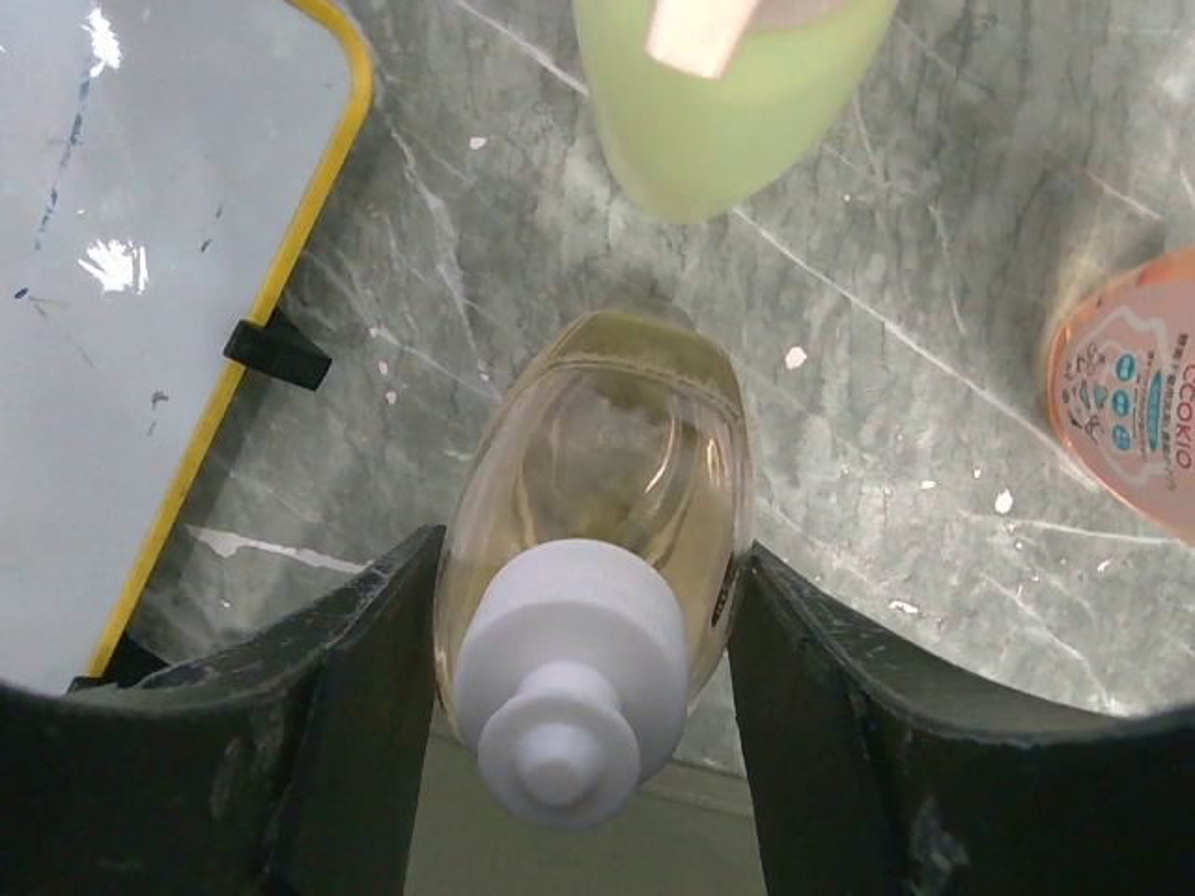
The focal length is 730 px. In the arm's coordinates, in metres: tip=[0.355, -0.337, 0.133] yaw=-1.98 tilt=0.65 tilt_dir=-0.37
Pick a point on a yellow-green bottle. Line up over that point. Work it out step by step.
Yellow-green bottle: at (716, 92)
Spot straight below the gripper: (601, 545)
Gap right in the picture ≈ 0.020 m
Gap up in the picture ≈ 0.083 m
Picture right, in the arm's axes = (cos(yaw), sin(yaw)) = (cos(-1.98), sin(-1.98)) = (-0.398, -0.917)
Picture up, in the arm's axes = (-sin(yaw), cos(yaw)) = (0.917, -0.398)
Move = gap right × picture right + gap up × picture up = 0.020 × (-0.398, -0.917) + 0.083 × (0.917, -0.398) = (0.068, -0.051) m
Target = tip + move = (0.355, -0.337) + (0.068, -0.051) = (0.423, -0.388) m
Length of the move = √(0.068² + (-0.051)²) = 0.085 m
Lined up before the move (within 0.02 m)? 0.085 ≥ 0.02, so no
